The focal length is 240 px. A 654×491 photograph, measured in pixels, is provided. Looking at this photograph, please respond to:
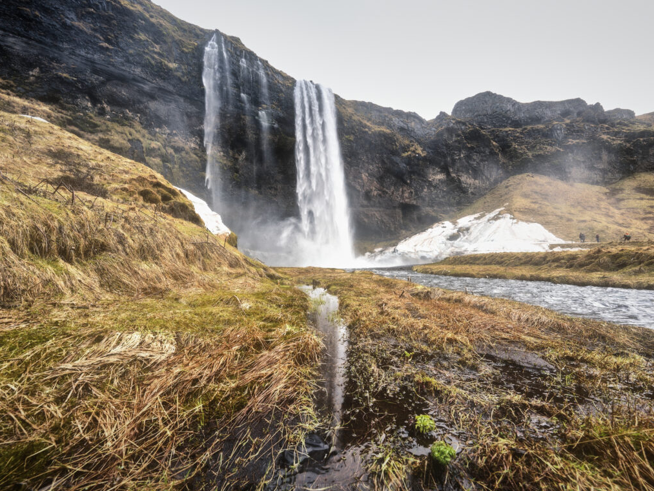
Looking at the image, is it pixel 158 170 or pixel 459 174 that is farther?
pixel 459 174

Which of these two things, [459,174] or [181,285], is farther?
[459,174]

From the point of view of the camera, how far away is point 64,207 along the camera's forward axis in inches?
218

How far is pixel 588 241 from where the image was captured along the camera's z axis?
126ft

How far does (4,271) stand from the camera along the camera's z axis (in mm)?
3628

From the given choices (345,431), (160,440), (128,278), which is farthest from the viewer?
(128,278)

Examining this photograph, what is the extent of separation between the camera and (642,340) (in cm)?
557

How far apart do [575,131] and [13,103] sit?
375 ft

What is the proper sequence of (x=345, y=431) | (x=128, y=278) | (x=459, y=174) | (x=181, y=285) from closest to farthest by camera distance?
(x=345, y=431)
(x=128, y=278)
(x=181, y=285)
(x=459, y=174)

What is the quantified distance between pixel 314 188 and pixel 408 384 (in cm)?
4876

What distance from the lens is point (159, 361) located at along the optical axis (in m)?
3.02

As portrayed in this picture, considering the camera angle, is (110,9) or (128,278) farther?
(110,9)

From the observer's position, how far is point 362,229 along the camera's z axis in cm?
6247

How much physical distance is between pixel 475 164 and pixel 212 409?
8389 centimetres

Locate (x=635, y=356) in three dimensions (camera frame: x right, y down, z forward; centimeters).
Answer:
(594, 214, 458)

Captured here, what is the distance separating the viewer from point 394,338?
5.49 m

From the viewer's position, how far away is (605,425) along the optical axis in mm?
2243

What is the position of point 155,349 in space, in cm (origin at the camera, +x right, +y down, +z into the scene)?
(-224, 135, 320)

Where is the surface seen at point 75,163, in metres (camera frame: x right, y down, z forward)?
(-10.23, -3.34, 10.00)

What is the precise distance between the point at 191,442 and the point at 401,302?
7.53 metres

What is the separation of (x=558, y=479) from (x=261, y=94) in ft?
172

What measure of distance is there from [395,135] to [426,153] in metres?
10.8

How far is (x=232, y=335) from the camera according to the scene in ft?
13.1
